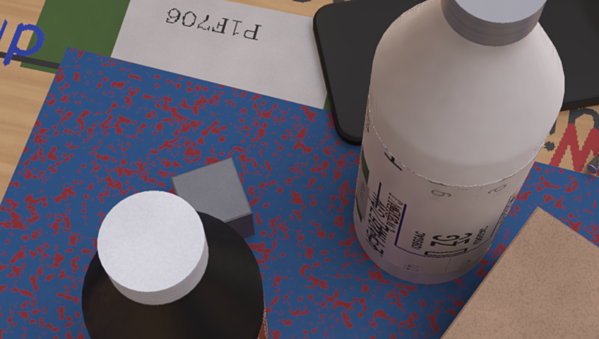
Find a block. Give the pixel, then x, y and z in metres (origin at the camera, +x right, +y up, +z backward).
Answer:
(217, 195), at (-0.036, -0.011, -0.439)

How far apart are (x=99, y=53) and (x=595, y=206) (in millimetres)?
250

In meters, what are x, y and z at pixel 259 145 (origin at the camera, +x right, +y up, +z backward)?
(-0.019, 0.011, -0.480)

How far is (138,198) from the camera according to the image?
28.8 cm

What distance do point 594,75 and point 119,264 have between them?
0.290m

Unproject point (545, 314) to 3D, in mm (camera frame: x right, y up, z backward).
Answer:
(92, -54, -379)

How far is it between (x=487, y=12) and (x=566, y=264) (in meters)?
0.138

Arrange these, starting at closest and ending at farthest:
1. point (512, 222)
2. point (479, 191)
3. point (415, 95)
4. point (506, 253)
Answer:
point (415, 95) < point (479, 191) < point (506, 253) < point (512, 222)

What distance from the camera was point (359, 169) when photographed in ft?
1.358

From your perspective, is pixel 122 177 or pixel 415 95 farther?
pixel 122 177

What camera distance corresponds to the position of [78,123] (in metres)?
0.485

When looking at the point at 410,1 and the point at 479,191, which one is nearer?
the point at 479,191

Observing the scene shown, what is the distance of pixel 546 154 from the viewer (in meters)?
0.478

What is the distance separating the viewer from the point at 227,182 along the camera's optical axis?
1.448 feet

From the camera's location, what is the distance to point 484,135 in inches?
12.73

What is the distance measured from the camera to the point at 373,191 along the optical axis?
395 mm

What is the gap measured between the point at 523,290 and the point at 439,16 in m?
0.124

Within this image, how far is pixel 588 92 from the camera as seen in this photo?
1.580ft
